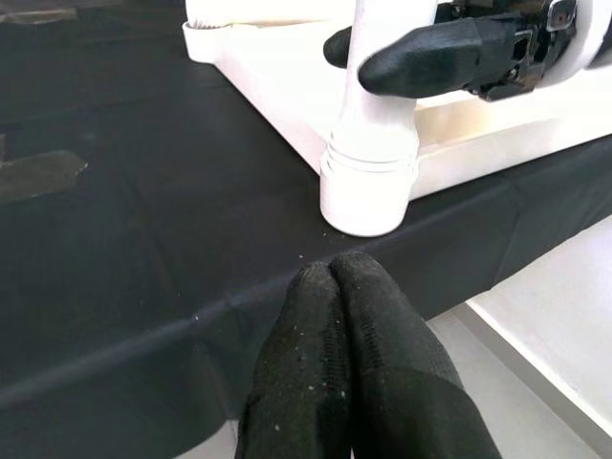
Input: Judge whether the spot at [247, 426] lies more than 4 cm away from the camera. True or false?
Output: True
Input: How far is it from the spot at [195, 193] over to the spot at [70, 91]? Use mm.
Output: About 228 mm, straight-line.
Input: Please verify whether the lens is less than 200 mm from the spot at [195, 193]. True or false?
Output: False
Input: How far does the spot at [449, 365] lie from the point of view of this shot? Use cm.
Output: Looks like 6.3 cm.
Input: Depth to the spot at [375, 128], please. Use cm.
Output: Depth: 20.5 cm.
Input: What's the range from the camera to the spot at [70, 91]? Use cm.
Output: I'd estimate 39.4 cm.
